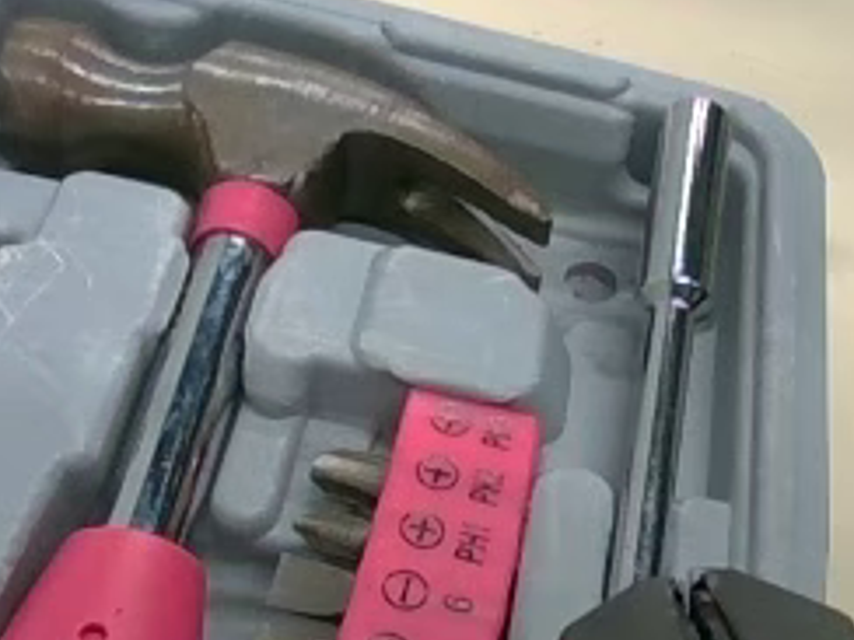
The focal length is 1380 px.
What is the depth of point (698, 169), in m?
0.178
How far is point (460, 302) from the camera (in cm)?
16.1
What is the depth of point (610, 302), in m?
0.177
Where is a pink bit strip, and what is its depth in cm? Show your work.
Position in the image: (407, 575)
Opposite edges: (358, 564), (507, 601)
Apparent size = √((507 - 358)² + (601 - 564)²) = 154 px
Real size ≈ 1.6 cm
Distance from the camera = focal length × real size / apparent size = 1380 × 1.6 / 154 = 14.3 cm
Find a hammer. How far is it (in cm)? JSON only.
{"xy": [260, 110], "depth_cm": 17.4}
